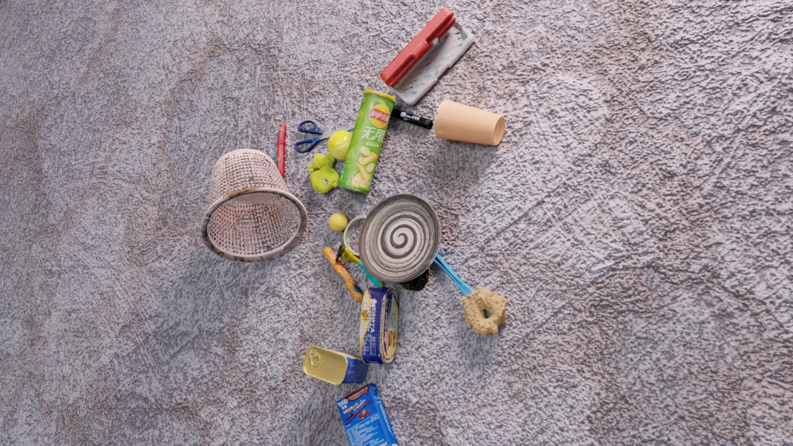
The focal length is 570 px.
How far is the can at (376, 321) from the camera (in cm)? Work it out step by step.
Edge pixels: (380, 287), (378, 363)
True size across the view ~ 14.7 cm
Apparent size = sqrt((380 - 378)**2 + (363 - 287)**2) = 76 px
Depth = focal length * true size / apparent size = 570 * 14.7 / 76 = 110.2 cm
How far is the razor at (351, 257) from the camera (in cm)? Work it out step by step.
Edge pixels: (338, 248), (381, 286)
True size across the view ~ 11.9 cm
Apparent size = sqrt((381 - 338)**2 + (286 - 248)**2) = 57 px
Depth = focal length * true size / apparent size = 570 * 11.9 / 57 = 119.0 cm
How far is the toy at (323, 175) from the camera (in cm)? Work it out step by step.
Edge pixels: (320, 153), (320, 192)
True size across the view ~ 9.0 cm
Apparent size = 192 - 153 = 39 px
Depth = focal length * true size / apparent size = 570 * 9.0 / 39 = 131.5 cm
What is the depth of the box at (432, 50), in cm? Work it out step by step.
Edge pixels: (459, 24), (394, 91)
True size across the view ~ 19.9 cm
Apparent size = sqrt((459 - 394)**2 + (91 - 24)**2) = 93 px
Depth = focal length * true size / apparent size = 570 * 19.9 / 93 = 122.0 cm
